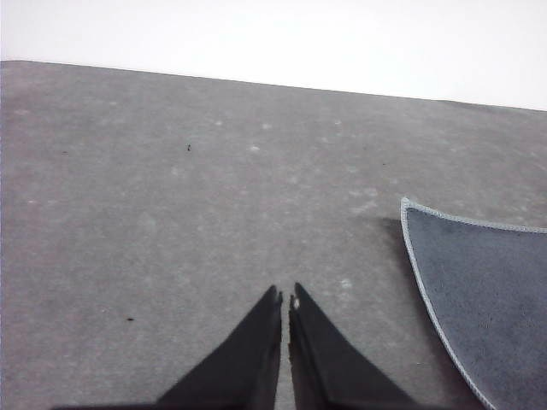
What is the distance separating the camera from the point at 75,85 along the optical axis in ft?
1.91

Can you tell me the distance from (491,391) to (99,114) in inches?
20.06

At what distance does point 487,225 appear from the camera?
391 mm

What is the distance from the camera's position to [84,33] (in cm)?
64.4

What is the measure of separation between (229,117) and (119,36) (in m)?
0.27

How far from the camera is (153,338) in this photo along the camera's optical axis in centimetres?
23.8

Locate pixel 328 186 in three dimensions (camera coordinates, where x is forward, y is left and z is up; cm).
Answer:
(42.4, -4.8, 1.9)

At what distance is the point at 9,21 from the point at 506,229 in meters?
0.78

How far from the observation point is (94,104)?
1.751ft

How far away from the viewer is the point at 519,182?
493mm

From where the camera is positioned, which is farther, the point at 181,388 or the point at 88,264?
the point at 88,264

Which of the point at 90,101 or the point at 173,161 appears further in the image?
the point at 90,101

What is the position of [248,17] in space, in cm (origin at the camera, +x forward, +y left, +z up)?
(65.1, 6.1, 31.2)

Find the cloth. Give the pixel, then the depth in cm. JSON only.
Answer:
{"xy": [487, 299], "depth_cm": 30.0}

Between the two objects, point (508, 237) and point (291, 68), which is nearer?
point (508, 237)

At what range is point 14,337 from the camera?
227mm

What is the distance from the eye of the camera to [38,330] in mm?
233

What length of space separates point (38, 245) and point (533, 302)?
0.38 meters
